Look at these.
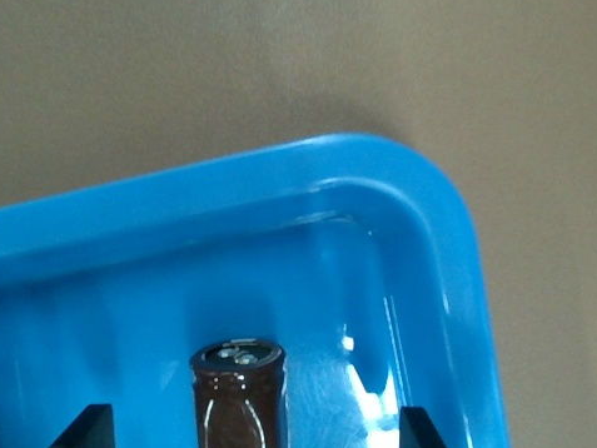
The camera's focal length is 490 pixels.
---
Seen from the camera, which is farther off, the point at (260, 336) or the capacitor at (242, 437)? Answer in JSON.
{"value": "point at (260, 336)"}
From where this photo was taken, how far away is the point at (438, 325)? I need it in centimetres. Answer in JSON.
{"value_cm": 13.9}
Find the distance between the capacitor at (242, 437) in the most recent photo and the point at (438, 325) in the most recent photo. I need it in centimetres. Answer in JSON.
{"value_cm": 6.5}
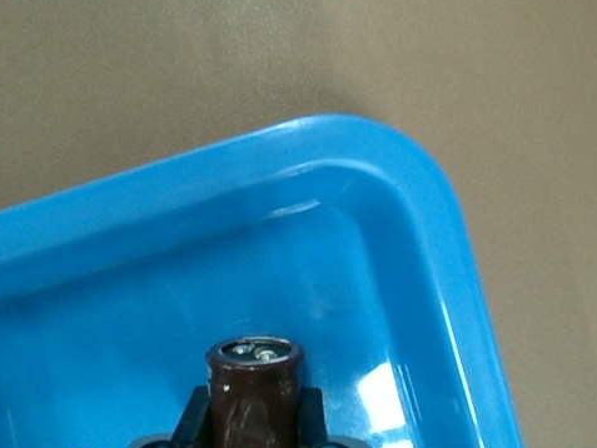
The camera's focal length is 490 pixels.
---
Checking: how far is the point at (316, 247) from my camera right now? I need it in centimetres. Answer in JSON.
{"value_cm": 16.0}
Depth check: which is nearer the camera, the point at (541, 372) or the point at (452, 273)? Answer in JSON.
{"value": "point at (452, 273)"}
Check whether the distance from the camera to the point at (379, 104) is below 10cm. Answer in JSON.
{"value": false}
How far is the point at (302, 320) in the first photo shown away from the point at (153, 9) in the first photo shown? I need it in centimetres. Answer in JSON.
{"value_cm": 11.3}
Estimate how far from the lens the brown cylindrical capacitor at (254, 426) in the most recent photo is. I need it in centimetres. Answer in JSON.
{"value_cm": 13.5}
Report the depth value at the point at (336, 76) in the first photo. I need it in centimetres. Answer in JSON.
{"value_cm": 16.1}
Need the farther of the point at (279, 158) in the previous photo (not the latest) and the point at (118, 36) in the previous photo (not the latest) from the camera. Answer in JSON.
{"value": "point at (118, 36) in the previous photo (not the latest)"}
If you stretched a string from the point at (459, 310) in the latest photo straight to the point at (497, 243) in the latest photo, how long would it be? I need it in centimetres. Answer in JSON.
{"value_cm": 4.4}
